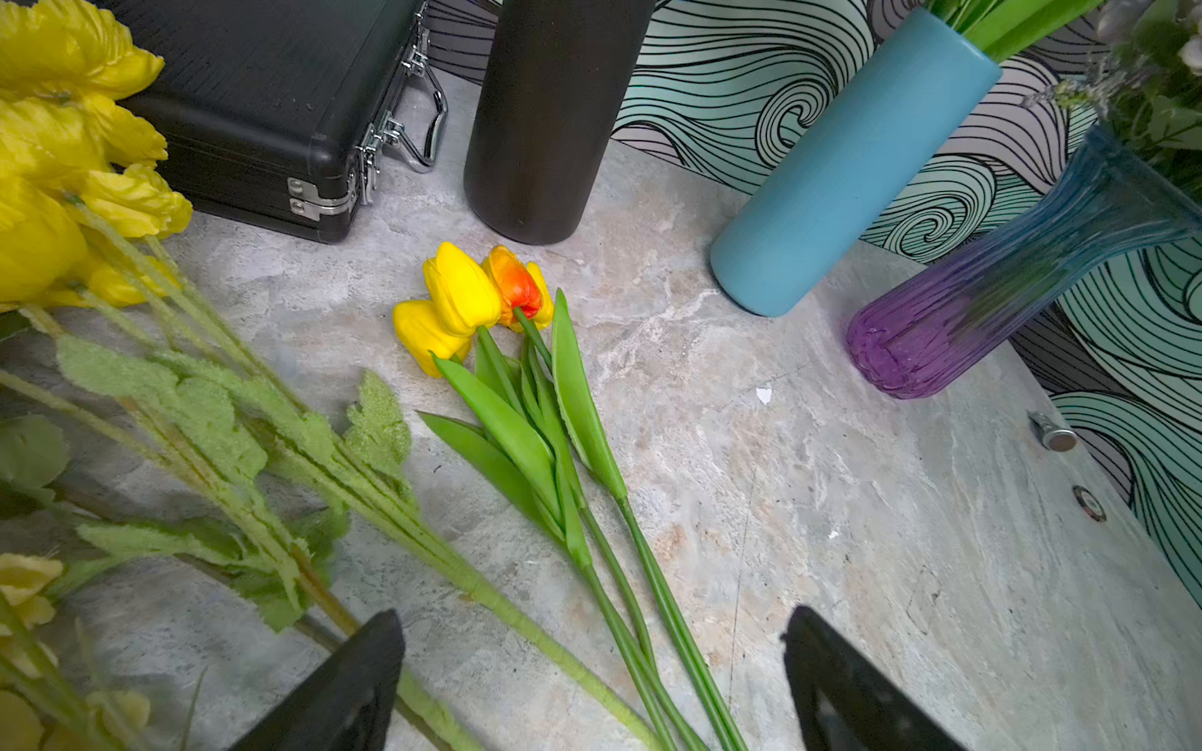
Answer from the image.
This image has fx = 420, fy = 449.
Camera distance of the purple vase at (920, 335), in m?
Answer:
~0.399 m
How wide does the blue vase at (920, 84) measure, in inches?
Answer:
~3.2 in
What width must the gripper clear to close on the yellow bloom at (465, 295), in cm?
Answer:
~3.1 cm
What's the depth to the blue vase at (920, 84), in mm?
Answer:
~274 mm
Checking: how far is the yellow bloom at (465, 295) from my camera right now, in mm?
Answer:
~219 mm
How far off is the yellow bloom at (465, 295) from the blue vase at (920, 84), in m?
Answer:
~0.318 m
